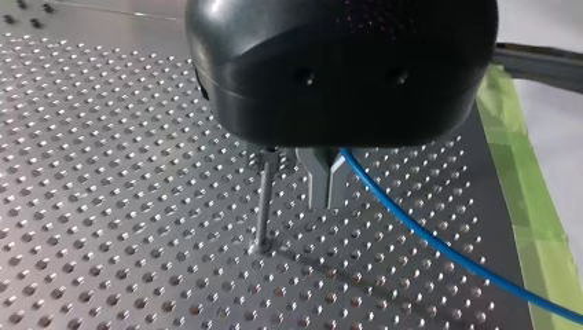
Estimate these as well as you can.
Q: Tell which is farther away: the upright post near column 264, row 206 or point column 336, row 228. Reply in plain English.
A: point column 336, row 228
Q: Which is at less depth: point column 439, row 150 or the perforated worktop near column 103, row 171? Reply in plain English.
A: The perforated worktop near column 103, row 171 is closer.
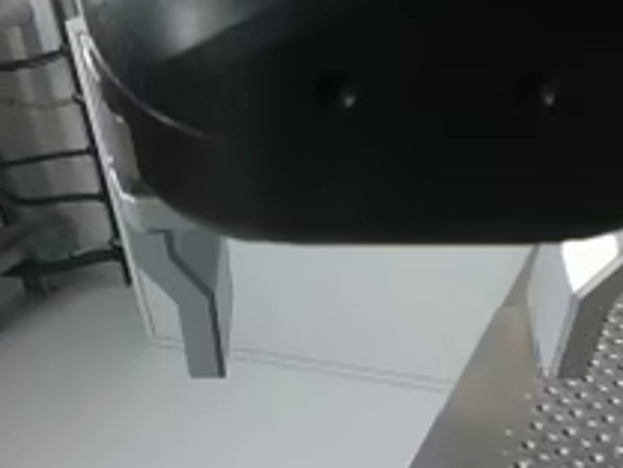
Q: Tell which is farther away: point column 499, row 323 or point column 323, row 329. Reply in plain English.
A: point column 323, row 329
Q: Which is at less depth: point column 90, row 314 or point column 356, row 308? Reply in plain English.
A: Point column 356, row 308 is closer.
